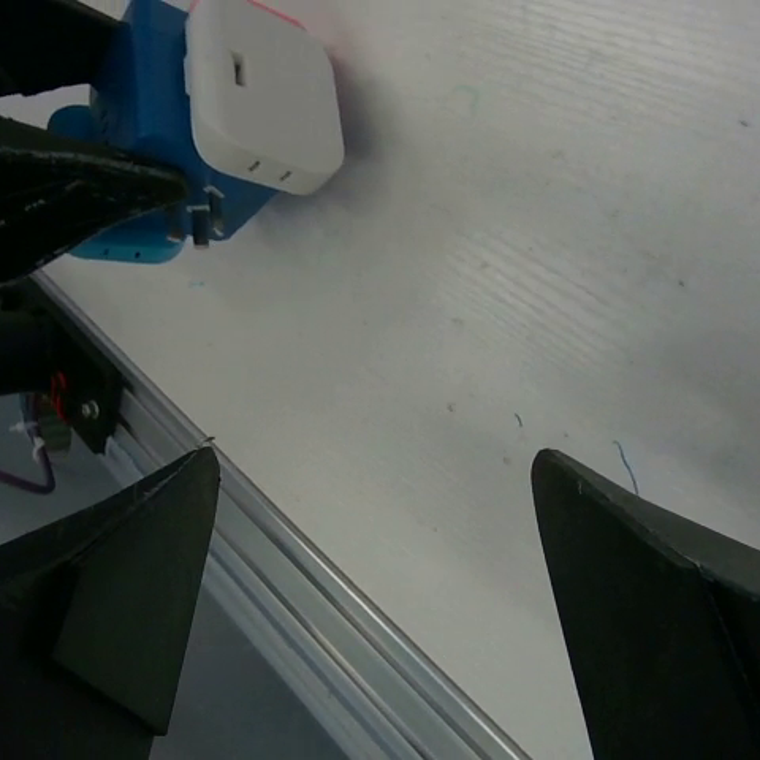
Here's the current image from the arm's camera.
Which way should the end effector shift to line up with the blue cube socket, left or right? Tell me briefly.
That's left.
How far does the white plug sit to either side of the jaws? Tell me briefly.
Around 1.6 inches to the left.
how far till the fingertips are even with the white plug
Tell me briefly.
5.5 inches from the fingertips.
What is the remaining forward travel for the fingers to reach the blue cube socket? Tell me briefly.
Approx. 4.8 inches.
